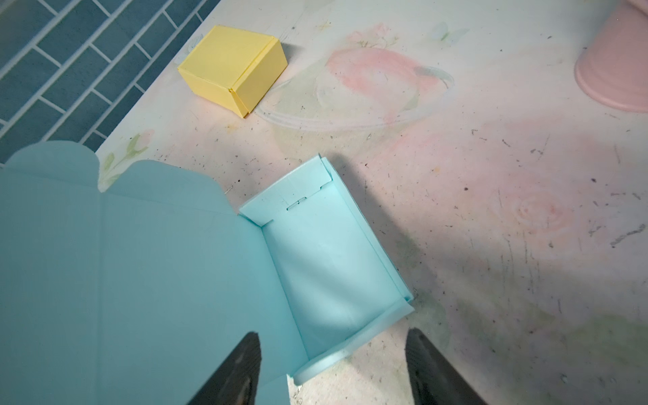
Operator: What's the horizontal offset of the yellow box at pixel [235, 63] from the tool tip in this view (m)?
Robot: left: 0.134 meters
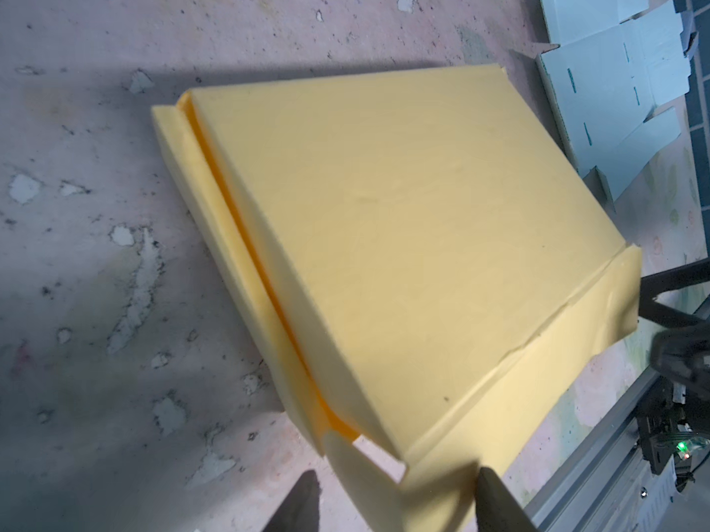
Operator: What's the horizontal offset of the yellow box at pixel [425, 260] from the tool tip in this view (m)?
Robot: right: 0.010 meters
